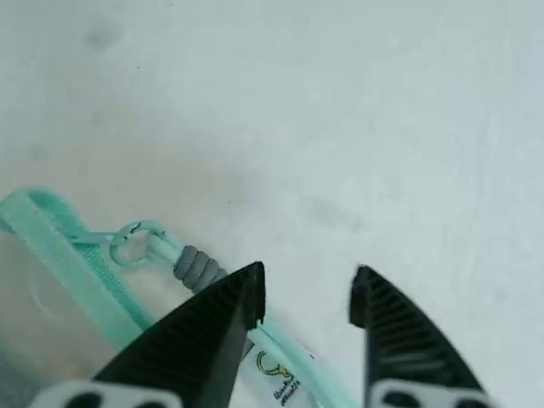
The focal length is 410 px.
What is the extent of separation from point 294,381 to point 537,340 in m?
0.124

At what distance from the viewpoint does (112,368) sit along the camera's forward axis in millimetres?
86

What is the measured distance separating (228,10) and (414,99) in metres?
0.105

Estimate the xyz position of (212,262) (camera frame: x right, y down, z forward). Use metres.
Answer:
(-0.027, 0.027, 0.189)

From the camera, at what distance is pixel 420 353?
8.7 cm

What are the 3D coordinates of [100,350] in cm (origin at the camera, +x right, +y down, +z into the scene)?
(-7.8, 6.7, 19.1)

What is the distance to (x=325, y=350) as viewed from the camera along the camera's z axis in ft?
0.648

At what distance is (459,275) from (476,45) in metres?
0.120

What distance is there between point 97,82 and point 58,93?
0.062ft

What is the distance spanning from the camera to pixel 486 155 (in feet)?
0.687

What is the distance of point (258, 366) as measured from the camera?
0.194m

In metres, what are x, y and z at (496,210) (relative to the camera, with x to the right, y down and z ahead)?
(0.114, 0.003, 0.207)

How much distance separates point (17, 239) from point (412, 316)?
0.180 meters

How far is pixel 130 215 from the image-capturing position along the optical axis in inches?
7.84

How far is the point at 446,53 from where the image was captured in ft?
0.700

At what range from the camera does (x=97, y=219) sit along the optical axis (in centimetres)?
19.8

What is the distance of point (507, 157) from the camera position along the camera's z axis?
210 mm

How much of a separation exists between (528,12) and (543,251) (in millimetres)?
128
